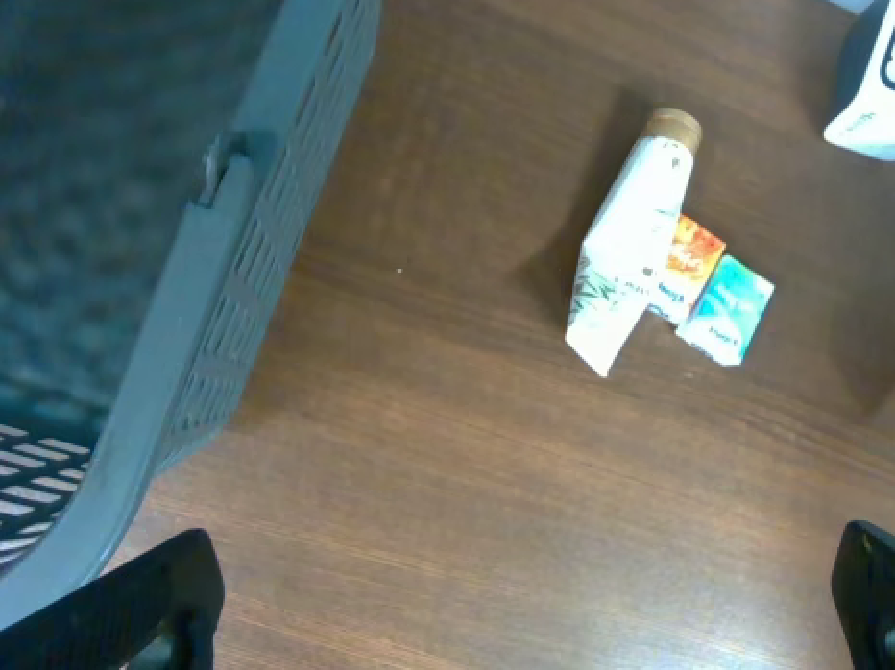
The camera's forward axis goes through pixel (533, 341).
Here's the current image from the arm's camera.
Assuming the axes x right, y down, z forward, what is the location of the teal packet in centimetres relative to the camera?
14.6, -1.1, 48.8
